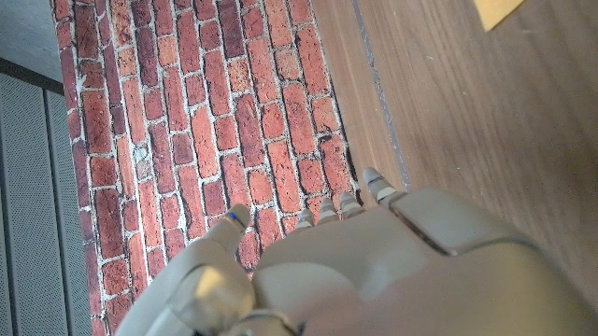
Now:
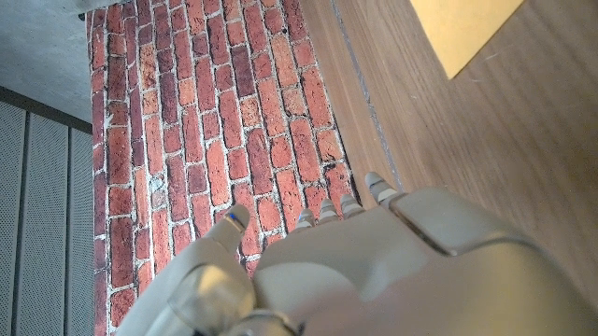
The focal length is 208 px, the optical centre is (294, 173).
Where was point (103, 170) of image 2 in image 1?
[81, 138]
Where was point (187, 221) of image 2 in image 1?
[174, 193]
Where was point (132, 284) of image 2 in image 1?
[123, 255]
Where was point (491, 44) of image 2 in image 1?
out of view
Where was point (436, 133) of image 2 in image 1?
[455, 104]
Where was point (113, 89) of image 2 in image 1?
[83, 45]
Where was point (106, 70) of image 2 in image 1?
[72, 22]
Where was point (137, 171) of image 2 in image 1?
[119, 139]
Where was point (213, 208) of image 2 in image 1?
[201, 180]
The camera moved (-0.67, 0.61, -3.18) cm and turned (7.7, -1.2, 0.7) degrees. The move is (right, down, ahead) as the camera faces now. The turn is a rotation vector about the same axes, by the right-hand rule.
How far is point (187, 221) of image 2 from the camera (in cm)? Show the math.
Same point in image 1: (174, 193)
Lens distortion: small
With the camera's turn undone = (174, 193) rotated by (-7.7, 1.2, -0.7) degrees = (178, 223)
Parallax in x = 178 - 187 = -9 px, too small to triangulate
Estimated depth ≈ 62.3 cm
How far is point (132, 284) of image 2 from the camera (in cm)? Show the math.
Same point in image 1: (123, 255)
Lens distortion: small, but non-square pixels can throw off triangulation
Estimated depth ≈ 62.1 cm
